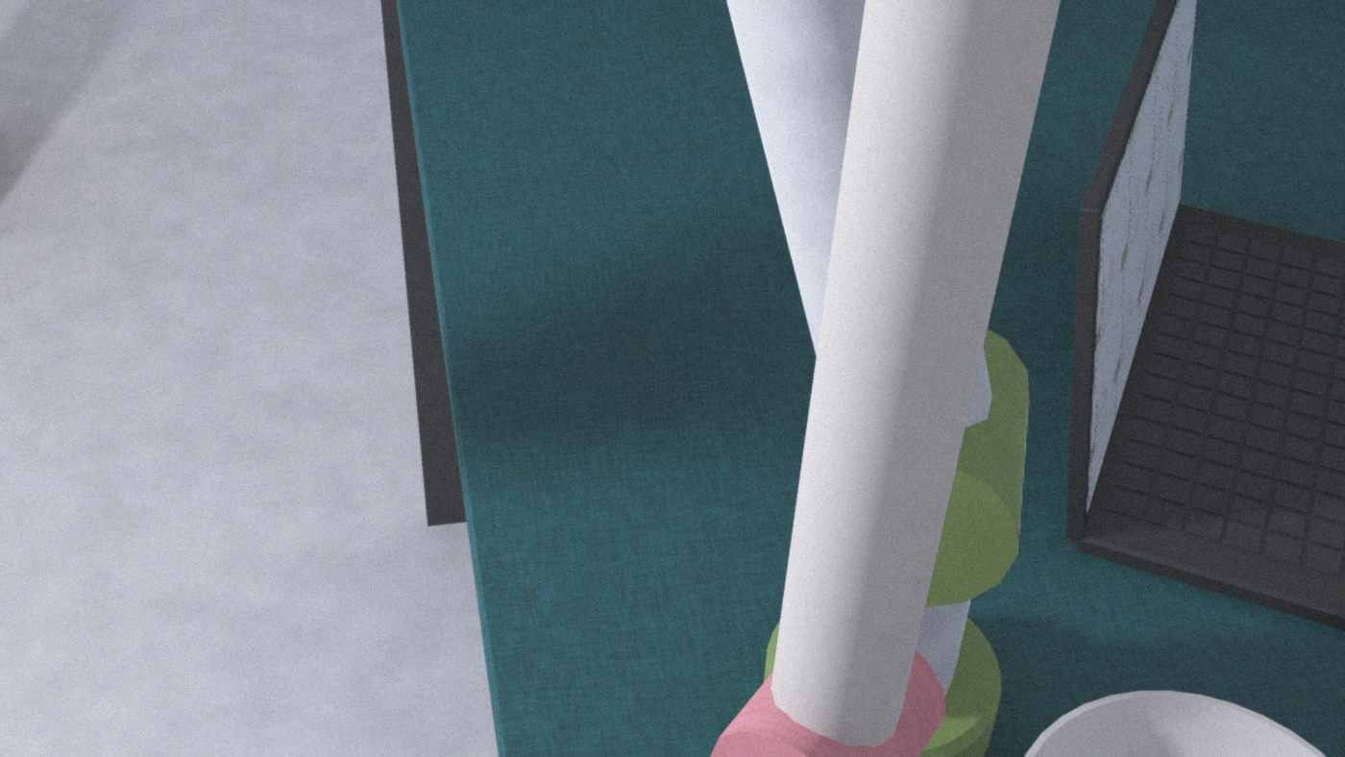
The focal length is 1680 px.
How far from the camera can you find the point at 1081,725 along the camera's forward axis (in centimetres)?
70.2

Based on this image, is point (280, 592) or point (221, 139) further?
point (221, 139)

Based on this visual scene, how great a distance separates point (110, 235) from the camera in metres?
2.137

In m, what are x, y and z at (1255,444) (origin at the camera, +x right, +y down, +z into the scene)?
(0.303, 0.034, 0.876)

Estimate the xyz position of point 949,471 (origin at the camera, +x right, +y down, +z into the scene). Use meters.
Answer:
(0.072, 0.024, 0.436)

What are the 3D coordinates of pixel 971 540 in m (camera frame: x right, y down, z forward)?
(0.109, 0.059, 0.612)

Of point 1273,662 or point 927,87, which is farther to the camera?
point 1273,662

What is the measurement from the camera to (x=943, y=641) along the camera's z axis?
0.683 meters

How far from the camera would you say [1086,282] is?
2.399 ft

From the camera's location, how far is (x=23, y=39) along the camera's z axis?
2490 mm

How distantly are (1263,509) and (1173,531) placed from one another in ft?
0.168

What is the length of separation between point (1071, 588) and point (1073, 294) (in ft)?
0.770

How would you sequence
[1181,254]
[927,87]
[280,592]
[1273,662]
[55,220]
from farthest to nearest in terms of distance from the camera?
[55,220] → [280,592] → [1181,254] → [1273,662] → [927,87]

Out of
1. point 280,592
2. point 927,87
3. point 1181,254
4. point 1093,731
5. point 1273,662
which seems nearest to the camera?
point 927,87

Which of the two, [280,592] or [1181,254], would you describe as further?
[280,592]

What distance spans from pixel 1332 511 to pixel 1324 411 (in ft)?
0.256

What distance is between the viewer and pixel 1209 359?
3.040ft

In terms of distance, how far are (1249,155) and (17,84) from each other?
1.862 meters

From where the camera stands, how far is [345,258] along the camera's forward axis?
83.39 inches

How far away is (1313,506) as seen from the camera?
84.3cm

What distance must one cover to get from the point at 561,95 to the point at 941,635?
572 millimetres

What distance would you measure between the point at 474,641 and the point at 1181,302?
902 mm

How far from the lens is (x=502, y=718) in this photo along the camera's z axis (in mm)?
744
